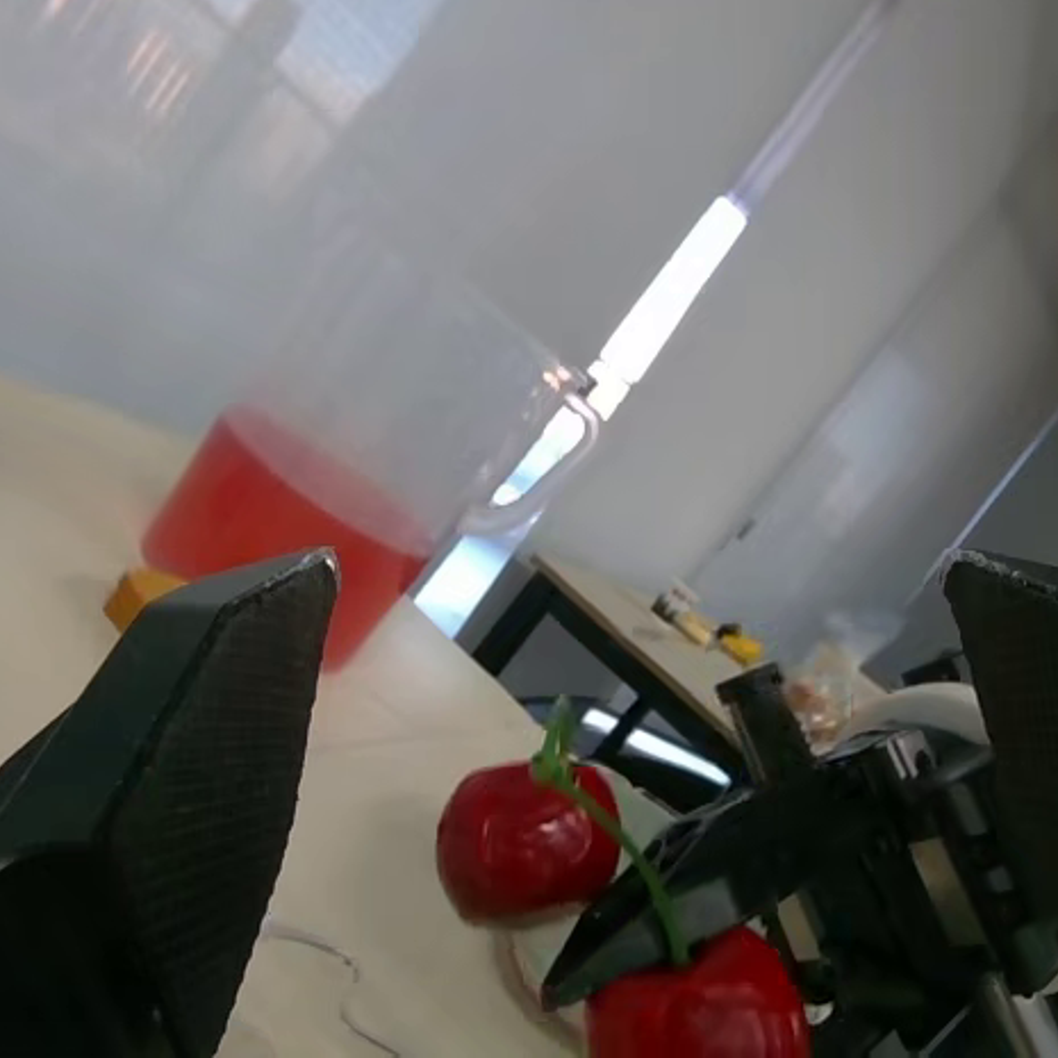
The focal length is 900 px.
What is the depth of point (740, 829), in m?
0.148
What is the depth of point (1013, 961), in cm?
15.3
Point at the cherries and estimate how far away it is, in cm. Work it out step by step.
Location: (529, 836)
Edge pixels: (437, 859), (592, 821)
Apparent span = sqrt((592 - 437)**2 + (859 - 821)**2) = 160 px
True span ~ 2.4 cm
Distance = focal length * true span / apparent span = 900 * 2.4 / 160 = 13.5 cm
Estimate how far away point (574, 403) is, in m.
0.639
